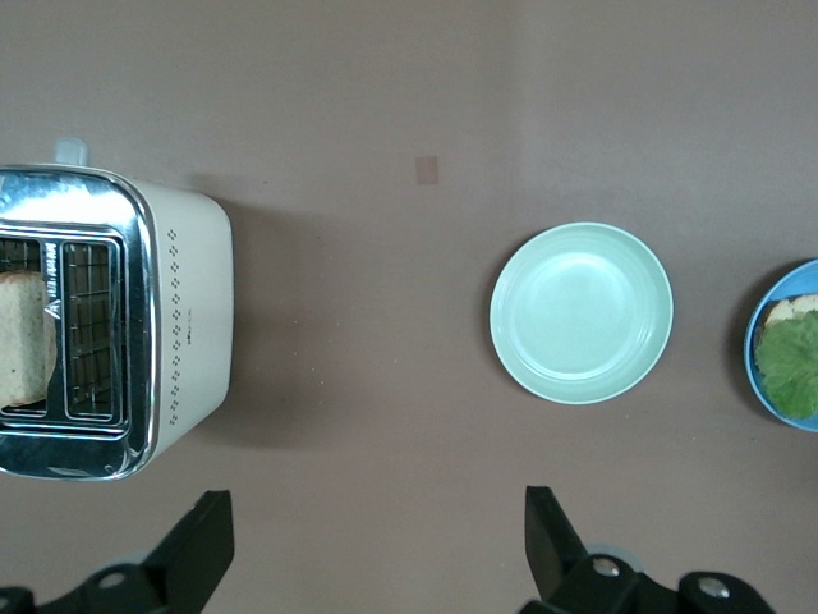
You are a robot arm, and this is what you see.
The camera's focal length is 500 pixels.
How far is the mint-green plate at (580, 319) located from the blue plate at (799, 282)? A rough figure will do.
24cm
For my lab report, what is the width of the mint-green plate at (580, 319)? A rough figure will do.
20cm
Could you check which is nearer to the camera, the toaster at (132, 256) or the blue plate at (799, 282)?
The toaster
